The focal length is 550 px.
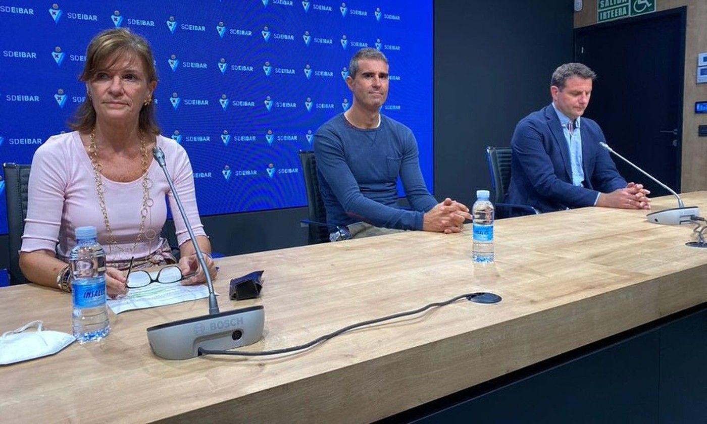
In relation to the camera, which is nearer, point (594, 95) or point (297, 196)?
point (297, 196)

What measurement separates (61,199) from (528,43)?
15.0 ft

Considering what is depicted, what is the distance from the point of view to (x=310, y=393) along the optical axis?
0.76 metres

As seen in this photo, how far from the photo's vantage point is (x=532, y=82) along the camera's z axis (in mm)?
5145

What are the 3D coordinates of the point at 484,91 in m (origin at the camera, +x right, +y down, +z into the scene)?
(1.14, -1.05, 4.77)

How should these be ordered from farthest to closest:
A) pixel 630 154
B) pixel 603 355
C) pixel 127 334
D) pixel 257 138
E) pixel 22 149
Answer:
pixel 630 154, pixel 257 138, pixel 22 149, pixel 603 355, pixel 127 334

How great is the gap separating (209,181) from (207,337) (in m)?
2.56

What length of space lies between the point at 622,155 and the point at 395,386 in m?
5.20

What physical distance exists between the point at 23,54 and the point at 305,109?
1.62 metres

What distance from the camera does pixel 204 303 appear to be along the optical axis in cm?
112

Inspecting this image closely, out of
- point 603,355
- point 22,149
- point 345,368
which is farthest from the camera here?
point 22,149

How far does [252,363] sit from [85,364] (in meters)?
0.25

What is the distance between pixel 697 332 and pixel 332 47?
9.62 feet

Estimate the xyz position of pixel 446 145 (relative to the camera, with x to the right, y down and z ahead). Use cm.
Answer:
(76, -55, 452)

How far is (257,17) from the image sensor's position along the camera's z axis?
134 inches

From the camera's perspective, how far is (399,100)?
413 cm

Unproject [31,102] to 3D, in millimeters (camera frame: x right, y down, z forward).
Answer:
(-1588, -539, 2707)

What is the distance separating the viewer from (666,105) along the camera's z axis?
16.2ft

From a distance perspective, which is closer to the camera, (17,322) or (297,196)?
(17,322)

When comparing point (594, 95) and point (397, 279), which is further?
point (594, 95)

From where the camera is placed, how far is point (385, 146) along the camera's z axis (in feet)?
8.23

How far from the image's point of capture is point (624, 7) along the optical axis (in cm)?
511

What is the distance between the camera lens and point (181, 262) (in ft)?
4.47
